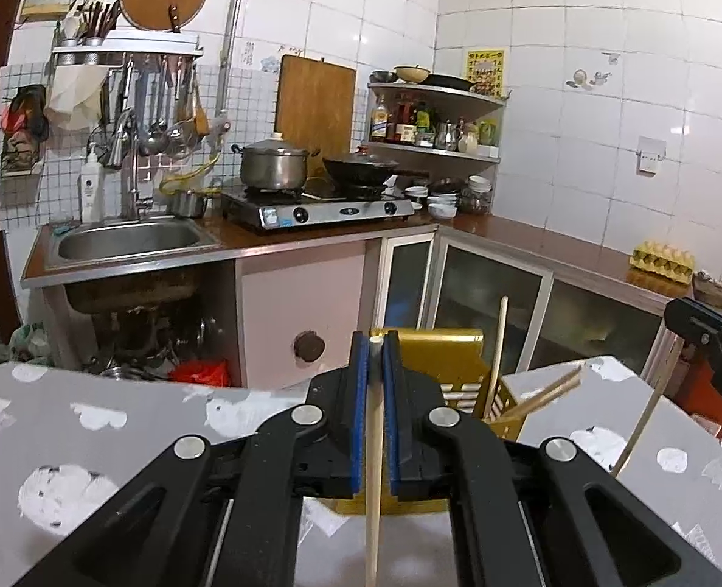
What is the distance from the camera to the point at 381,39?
1701 mm

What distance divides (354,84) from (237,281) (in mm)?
1246

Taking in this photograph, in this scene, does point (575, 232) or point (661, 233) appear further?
point (575, 232)

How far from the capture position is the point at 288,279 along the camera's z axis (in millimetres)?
1217

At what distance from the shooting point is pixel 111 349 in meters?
1.196

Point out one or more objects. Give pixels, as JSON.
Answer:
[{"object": "table", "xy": [69, 429]}, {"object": "chopstick", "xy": [372, 502]}]

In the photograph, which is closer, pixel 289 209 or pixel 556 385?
pixel 556 385

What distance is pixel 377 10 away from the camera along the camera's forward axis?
63.11 inches

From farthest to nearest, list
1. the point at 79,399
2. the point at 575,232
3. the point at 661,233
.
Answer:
the point at 575,232, the point at 661,233, the point at 79,399

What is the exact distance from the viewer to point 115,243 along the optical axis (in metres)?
0.942

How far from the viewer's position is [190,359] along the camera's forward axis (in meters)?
1.358

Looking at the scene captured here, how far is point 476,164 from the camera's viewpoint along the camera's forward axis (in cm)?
197.1

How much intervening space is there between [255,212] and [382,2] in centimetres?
147.4

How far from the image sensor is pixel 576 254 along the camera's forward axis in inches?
52.53

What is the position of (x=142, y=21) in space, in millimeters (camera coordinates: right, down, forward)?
(-834, -969, 937)

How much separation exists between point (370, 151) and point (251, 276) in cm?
115.6

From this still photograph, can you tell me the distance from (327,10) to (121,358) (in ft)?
5.853

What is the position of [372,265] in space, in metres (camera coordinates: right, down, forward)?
(0.045, -0.107, 1.453)
